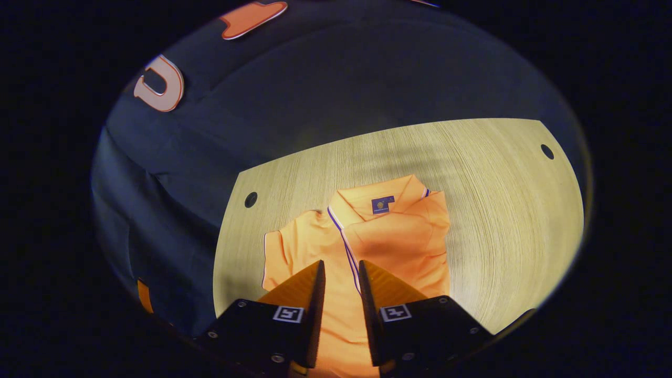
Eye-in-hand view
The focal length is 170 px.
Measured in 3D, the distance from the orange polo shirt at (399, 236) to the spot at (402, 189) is 9.6 centimetres.
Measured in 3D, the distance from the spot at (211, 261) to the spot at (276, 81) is 84.7 centimetres.
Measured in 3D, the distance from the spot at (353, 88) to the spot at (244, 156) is 42.0 centimetres.
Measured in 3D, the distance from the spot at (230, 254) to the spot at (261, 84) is 47.6 centimetres.
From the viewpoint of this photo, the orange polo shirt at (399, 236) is 24.8 centimetres away.
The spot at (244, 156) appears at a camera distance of 49.1 centimetres.
